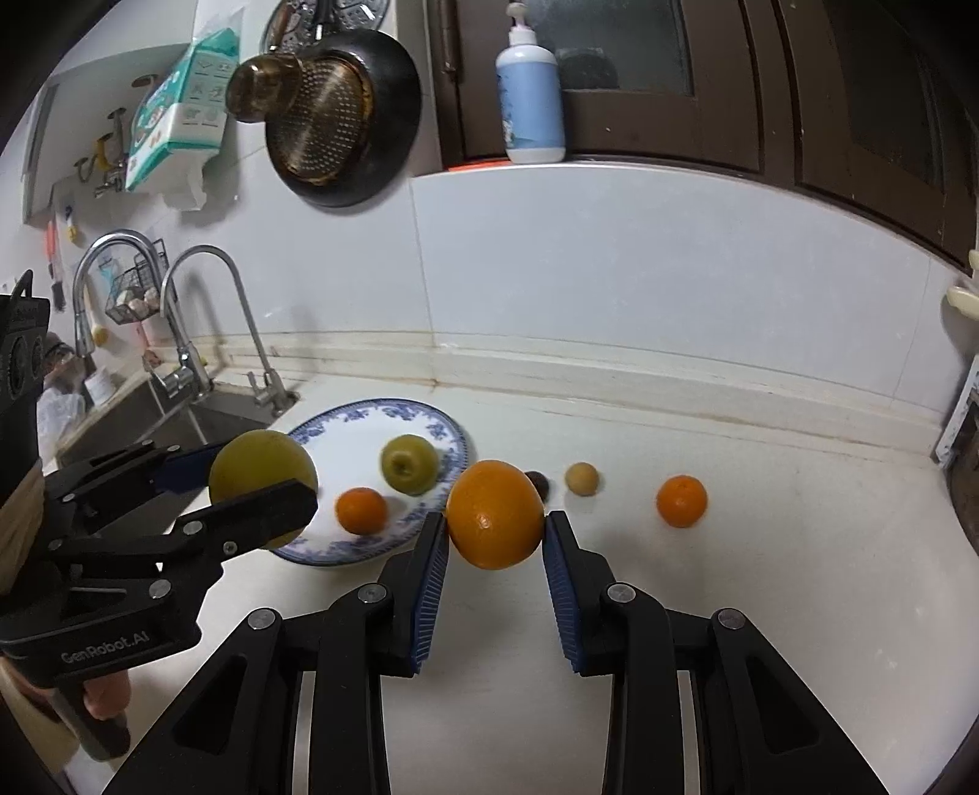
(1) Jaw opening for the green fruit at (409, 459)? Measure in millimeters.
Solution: 47 mm
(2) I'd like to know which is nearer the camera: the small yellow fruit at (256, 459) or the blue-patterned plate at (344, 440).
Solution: The small yellow fruit
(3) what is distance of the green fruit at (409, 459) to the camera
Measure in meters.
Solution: 0.291 m
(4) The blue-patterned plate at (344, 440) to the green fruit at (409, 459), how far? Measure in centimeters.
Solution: 12.7 cm
